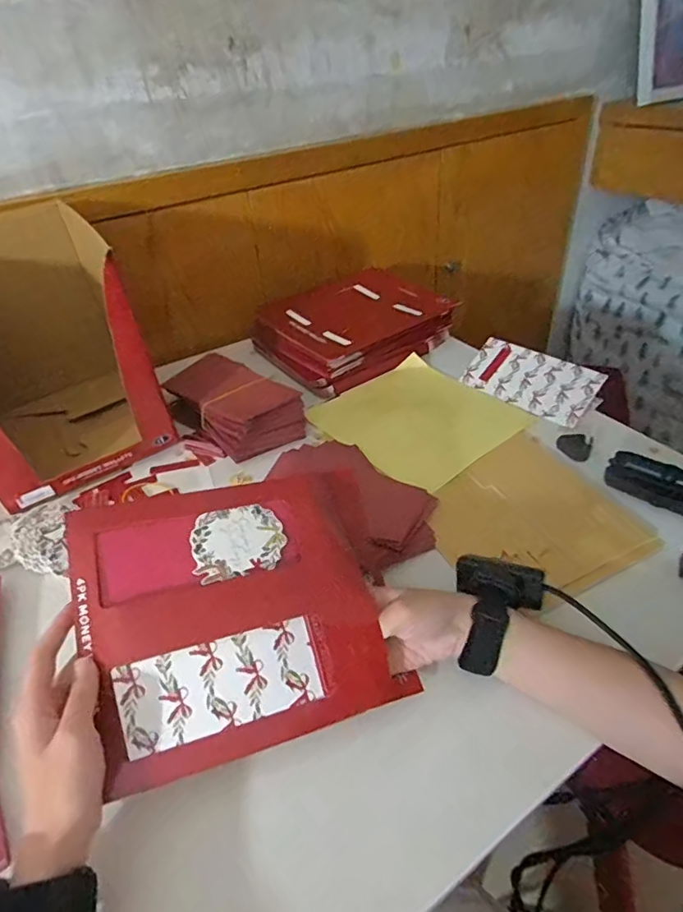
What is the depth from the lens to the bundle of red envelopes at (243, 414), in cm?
70.0
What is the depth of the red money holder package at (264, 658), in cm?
38.9
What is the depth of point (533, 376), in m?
0.71
